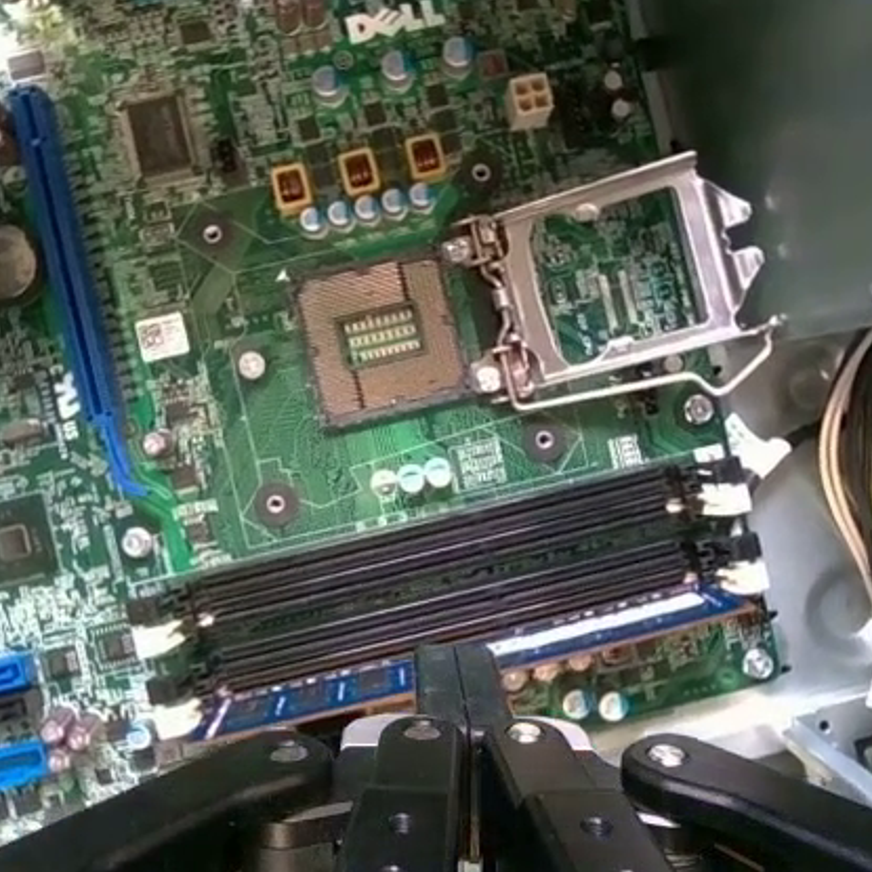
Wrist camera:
> If the robot must leave behind whichever item appears nearer the top of the photo, which of the ram or the open processor socket does it take?
the ram
> In standard pixel coordinates, does the open processor socket have a larger x-coordinate than the ram?
no
> After a horizontal flip of the picture, would the open processor socket sit further to the left or right than the ram?
right
> A person stands in front of the camera, facing it. Which of their hands, right or left, is farther from the green motherboard at (x=230, y=452)?
left
